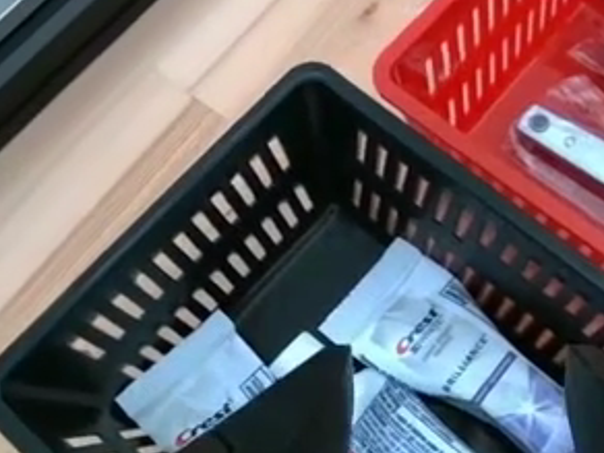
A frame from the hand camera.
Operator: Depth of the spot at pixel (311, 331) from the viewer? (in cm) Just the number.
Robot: 18.8
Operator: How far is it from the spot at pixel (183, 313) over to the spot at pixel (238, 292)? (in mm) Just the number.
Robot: 19
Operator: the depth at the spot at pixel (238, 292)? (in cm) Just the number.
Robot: 20.1
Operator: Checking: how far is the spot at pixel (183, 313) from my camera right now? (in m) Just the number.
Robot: 0.189
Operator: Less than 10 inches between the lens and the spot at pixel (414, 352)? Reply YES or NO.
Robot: YES
